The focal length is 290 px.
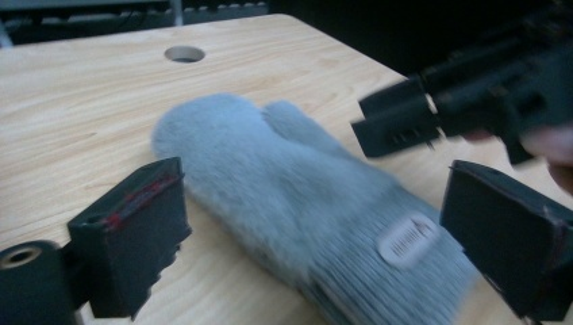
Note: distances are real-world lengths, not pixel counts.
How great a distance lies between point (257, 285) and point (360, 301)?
74 mm

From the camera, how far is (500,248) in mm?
71

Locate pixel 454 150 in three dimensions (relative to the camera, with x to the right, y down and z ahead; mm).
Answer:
(180, -13, 313)

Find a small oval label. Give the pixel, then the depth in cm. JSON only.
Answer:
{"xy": [407, 239], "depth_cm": 14.1}

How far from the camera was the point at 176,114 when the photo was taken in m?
0.20

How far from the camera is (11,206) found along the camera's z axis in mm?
193

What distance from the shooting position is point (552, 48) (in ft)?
0.41

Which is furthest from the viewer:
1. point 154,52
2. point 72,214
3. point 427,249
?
point 154,52

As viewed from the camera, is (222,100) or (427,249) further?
(222,100)

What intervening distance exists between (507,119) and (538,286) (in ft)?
0.25

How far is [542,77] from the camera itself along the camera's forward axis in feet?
0.36

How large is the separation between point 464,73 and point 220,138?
152mm

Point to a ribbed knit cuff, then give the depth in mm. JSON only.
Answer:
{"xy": [377, 270], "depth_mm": 131}

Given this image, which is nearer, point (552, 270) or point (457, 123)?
point (552, 270)

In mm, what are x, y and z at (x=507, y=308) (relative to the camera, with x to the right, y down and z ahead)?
(146, 96, 192)

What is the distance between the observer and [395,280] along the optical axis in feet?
0.42

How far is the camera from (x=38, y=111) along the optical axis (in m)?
0.26

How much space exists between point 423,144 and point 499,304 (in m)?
0.13

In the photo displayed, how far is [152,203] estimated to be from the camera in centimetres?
7.1
